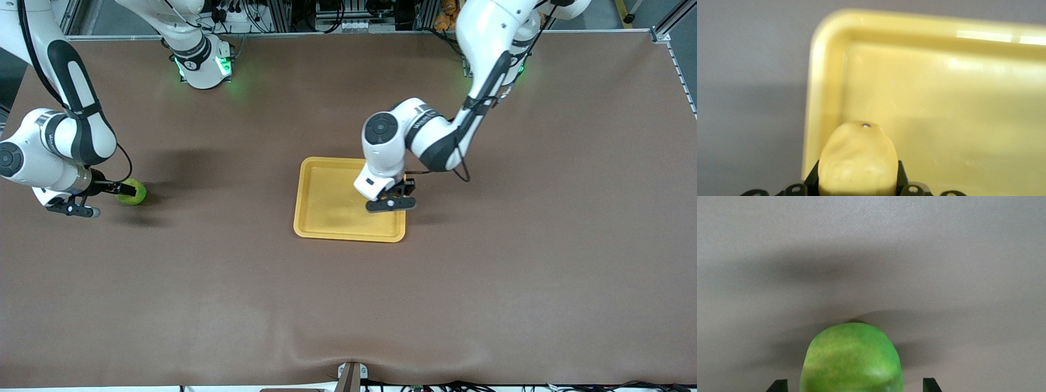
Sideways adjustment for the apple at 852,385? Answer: 0.002 meters left
